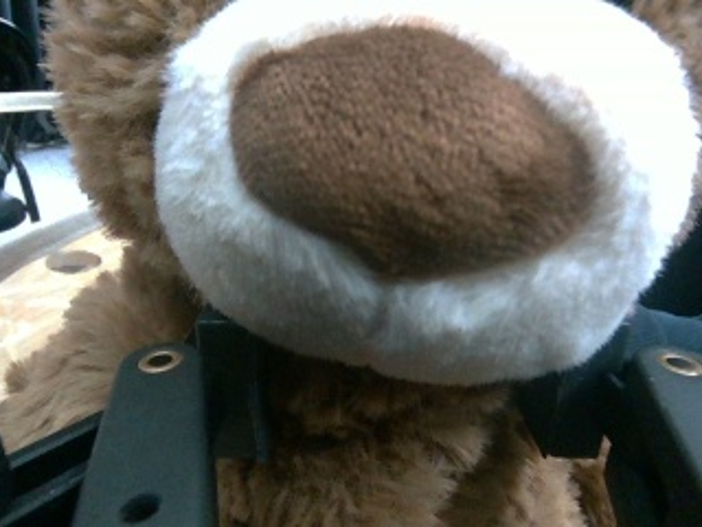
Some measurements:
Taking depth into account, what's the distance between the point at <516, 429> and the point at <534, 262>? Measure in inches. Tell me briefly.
1.7 in
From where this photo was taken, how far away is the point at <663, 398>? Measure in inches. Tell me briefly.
Roughly 2.5 in.
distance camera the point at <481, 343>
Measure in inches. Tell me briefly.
That's 2.4 in.
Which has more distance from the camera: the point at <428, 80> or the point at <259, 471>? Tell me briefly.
That would be the point at <259, 471>.
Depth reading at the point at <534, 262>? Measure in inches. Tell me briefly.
That's 2.3 in.
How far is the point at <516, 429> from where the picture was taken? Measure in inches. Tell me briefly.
Roughly 3.5 in.
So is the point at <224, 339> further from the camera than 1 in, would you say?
yes
